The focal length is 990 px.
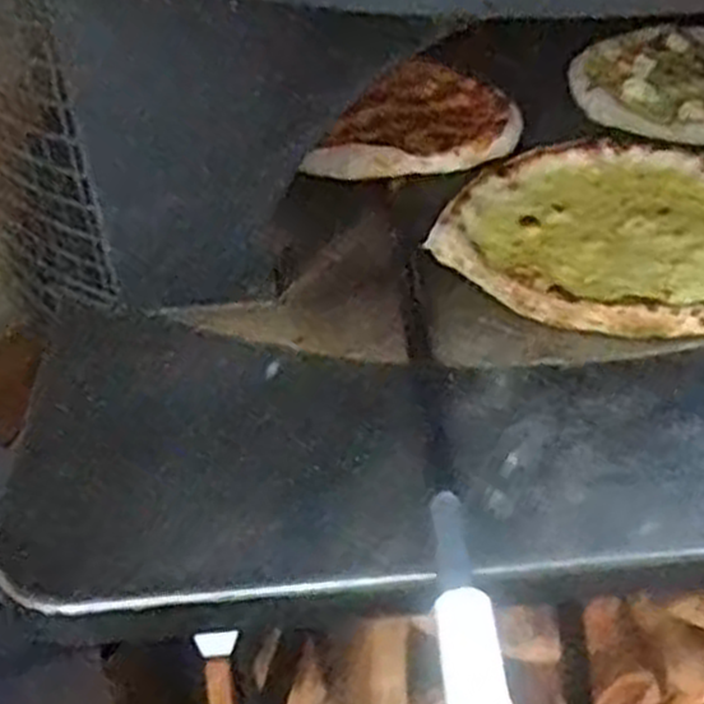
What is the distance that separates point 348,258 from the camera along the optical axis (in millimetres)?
856

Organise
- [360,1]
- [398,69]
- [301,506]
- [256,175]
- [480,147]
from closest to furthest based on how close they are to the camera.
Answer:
1. [360,1]
2. [301,506]
3. [256,175]
4. [480,147]
5. [398,69]

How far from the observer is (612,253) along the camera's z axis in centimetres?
83.6

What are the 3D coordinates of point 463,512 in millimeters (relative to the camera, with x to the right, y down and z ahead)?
(68, 97, 599)

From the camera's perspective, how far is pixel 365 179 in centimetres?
94.9

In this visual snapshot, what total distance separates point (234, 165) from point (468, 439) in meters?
0.256

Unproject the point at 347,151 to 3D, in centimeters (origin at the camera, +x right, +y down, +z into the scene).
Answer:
(-0.4, -18.9, 94.0)

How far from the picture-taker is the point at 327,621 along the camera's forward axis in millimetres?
1176

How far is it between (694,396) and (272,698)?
673 millimetres

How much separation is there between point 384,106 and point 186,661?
639 millimetres

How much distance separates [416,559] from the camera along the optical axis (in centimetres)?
58.6

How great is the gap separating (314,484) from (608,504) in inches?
7.33

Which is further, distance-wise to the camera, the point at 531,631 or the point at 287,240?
the point at 531,631

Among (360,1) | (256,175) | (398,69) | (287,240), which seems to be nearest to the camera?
(360,1)

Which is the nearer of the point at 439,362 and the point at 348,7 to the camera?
the point at 348,7

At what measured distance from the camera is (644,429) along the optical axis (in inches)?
26.02

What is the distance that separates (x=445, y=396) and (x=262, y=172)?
209mm

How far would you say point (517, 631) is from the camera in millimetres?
1068

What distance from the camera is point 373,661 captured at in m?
1.156

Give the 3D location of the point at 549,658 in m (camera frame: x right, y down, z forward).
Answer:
(0.215, 0.334, 1.066)

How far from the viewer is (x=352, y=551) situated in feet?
1.942

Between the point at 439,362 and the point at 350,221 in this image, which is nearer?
the point at 439,362

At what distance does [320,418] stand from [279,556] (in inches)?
4.96
